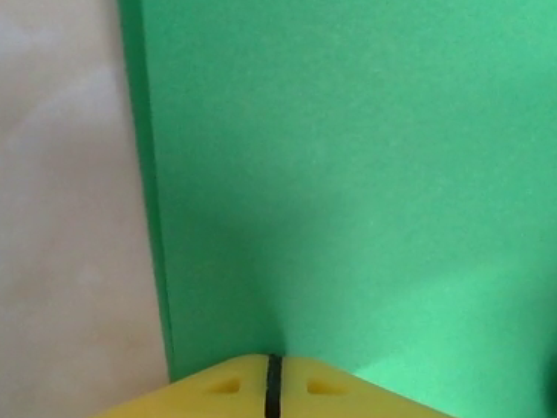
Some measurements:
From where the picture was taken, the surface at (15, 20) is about 0.064 metres away.
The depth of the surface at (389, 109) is 0.086 metres.
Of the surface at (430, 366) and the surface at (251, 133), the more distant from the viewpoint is the surface at (430, 366).
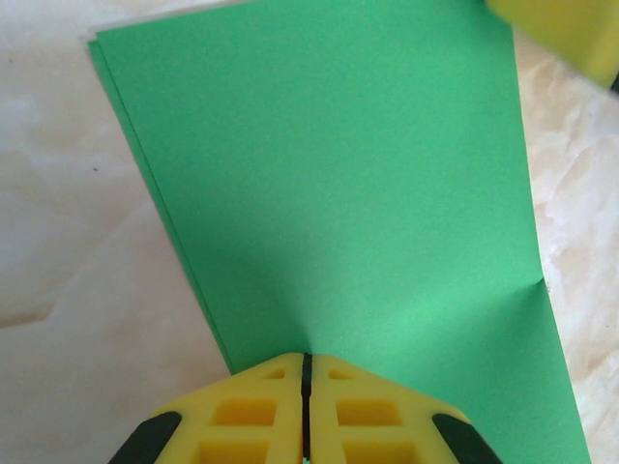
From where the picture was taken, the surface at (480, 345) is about 0.120 metres away.
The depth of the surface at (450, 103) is 0.093 metres.
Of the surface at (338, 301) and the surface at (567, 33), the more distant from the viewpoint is the surface at (338, 301).
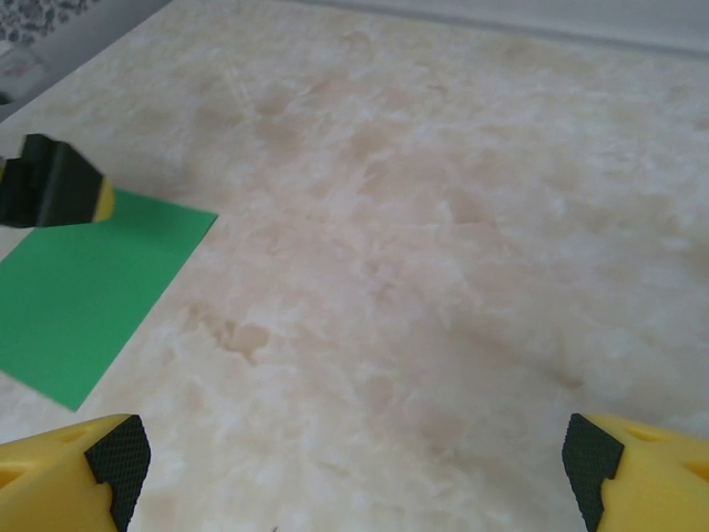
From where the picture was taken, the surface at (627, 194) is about 0.329 metres away.
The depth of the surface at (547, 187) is 0.346 metres.
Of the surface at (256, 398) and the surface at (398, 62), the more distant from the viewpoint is the surface at (398, 62).
